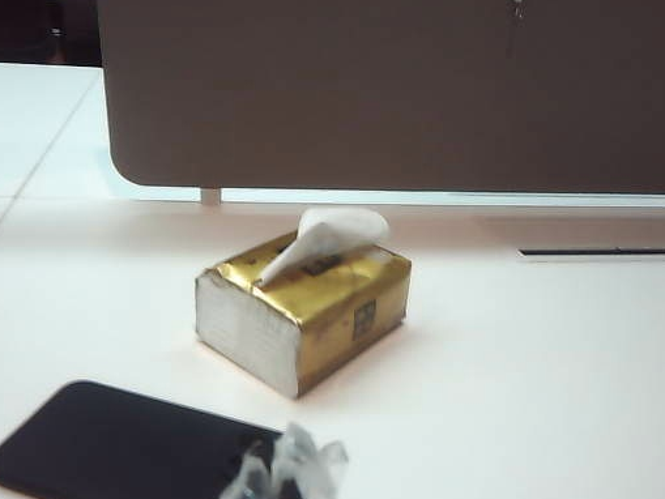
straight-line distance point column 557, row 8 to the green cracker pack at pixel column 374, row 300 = no green cracker pack visible
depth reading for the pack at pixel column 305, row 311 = 37cm
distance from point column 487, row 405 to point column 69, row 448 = 26cm
